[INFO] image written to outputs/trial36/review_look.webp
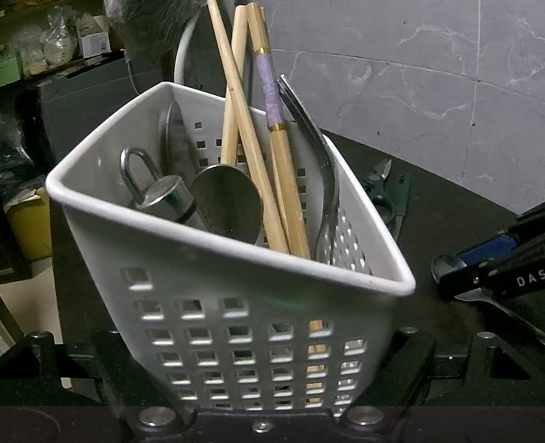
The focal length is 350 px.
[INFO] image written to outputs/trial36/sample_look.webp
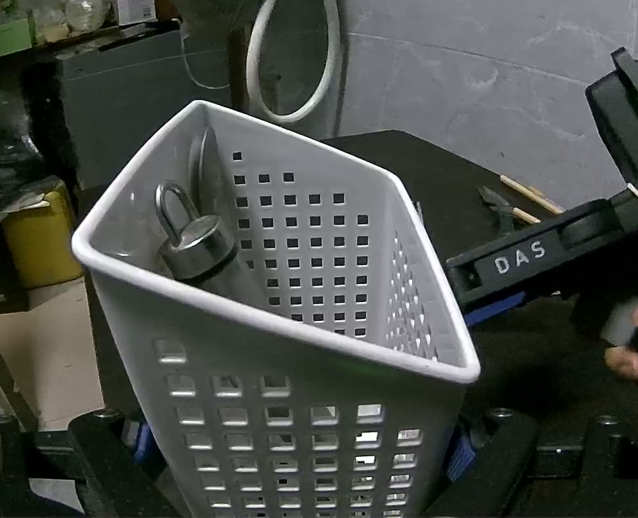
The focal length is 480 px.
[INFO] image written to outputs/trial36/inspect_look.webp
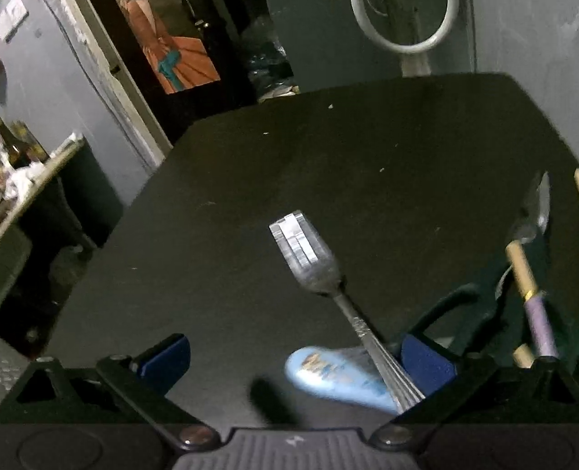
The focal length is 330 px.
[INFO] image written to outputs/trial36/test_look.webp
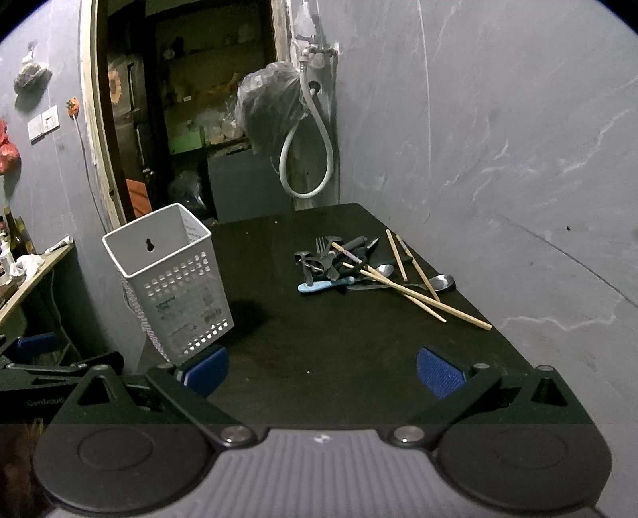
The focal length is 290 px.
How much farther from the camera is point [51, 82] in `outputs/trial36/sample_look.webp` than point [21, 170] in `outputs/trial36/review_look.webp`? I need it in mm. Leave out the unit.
202
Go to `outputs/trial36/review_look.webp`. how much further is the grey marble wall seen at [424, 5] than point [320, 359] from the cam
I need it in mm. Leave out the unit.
275
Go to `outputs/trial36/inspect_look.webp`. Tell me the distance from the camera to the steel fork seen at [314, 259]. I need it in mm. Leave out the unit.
225
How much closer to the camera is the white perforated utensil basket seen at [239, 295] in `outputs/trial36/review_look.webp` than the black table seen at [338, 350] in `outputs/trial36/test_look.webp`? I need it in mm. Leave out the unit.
268
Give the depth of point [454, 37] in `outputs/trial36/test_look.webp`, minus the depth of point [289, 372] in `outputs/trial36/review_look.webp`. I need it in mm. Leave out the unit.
167
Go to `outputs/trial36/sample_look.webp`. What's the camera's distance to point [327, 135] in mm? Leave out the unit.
953
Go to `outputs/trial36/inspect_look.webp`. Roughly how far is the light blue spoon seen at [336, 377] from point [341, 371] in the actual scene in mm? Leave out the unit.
4
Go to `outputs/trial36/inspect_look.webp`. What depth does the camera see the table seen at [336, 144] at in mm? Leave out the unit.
324
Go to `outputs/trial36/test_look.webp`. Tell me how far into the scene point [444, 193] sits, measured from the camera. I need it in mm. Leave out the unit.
412
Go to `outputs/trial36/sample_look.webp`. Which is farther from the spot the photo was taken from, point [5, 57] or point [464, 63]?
point [5, 57]
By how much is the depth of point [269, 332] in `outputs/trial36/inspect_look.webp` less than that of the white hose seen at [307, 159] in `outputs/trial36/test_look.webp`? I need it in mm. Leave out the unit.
787
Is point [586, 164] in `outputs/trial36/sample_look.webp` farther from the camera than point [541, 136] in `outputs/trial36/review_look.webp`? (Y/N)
Y
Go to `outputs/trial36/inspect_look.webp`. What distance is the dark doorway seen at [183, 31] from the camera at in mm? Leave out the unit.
1367
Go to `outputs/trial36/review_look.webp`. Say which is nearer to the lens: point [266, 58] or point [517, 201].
point [266, 58]
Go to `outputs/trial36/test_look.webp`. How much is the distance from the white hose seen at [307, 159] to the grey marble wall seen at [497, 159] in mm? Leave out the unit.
795
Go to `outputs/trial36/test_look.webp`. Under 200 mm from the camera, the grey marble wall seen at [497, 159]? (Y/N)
N
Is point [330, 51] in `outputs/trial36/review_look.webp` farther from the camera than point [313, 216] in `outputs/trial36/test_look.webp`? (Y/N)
N
